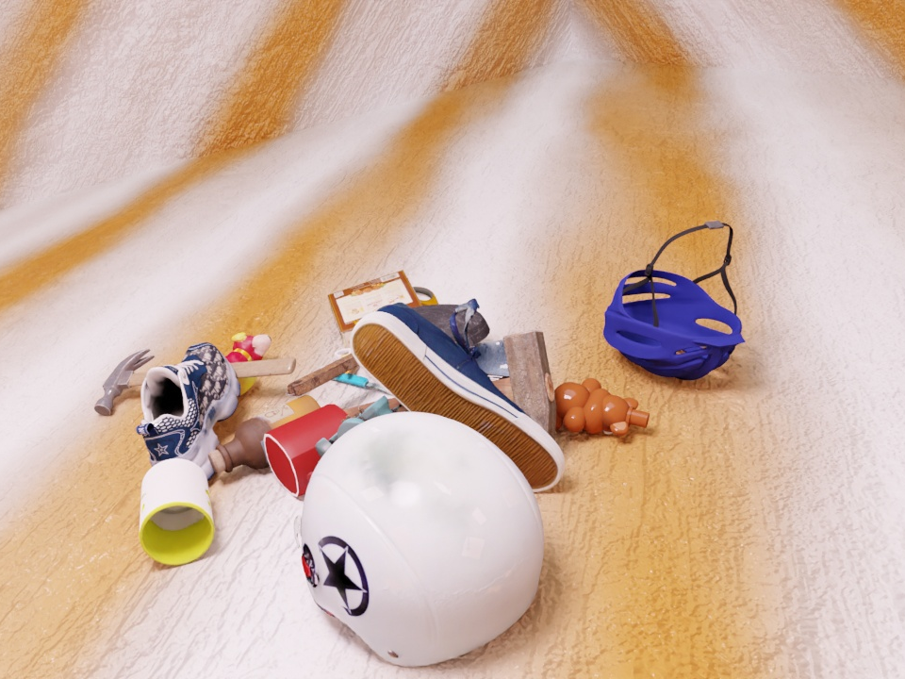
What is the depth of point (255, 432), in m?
1.106
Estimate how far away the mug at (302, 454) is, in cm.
107.7
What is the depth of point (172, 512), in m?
0.974
